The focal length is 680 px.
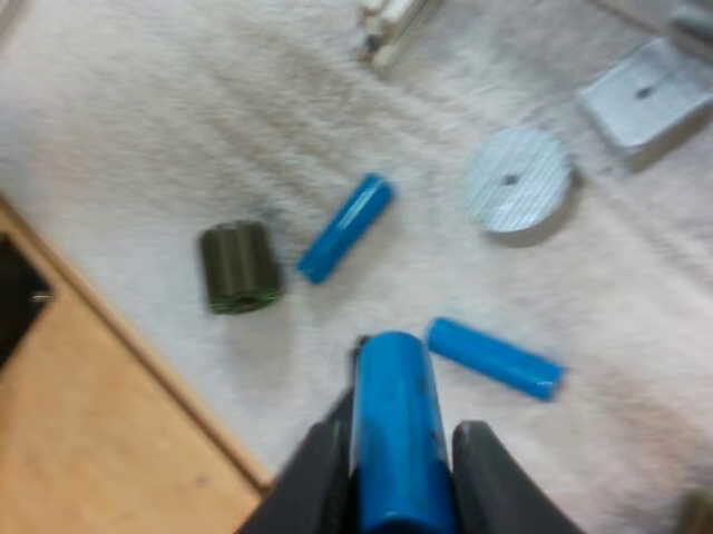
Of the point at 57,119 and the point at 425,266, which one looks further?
the point at 57,119

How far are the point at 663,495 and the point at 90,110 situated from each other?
0.43m

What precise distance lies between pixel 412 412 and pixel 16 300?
0.41 meters

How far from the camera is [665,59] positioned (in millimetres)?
287

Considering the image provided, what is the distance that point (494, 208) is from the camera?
309mm

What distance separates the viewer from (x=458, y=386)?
0.33m

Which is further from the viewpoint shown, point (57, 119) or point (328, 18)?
point (57, 119)

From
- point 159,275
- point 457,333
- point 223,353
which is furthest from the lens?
point 159,275

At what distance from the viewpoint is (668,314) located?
0.29 m

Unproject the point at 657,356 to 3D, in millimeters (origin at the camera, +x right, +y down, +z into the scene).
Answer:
(126, 34, 294)

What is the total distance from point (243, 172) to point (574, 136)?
19.2 cm

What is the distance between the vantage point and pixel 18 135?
508mm

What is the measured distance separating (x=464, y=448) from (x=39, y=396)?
416 millimetres

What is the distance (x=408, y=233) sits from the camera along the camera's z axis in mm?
355

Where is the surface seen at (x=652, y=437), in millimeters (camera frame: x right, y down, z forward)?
(121, 68, 289)

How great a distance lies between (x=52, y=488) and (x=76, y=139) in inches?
9.26

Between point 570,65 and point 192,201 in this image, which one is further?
point 192,201

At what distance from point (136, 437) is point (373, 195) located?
0.20 metres

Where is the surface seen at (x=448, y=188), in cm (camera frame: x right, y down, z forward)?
(4.3, -4.6, 35.0)

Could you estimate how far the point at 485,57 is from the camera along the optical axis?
0.35 m

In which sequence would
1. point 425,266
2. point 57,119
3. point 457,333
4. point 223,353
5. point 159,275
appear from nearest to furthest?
point 457,333 < point 425,266 < point 223,353 < point 159,275 < point 57,119

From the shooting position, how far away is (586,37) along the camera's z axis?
33.4cm

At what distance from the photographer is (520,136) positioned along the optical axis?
1.016 feet
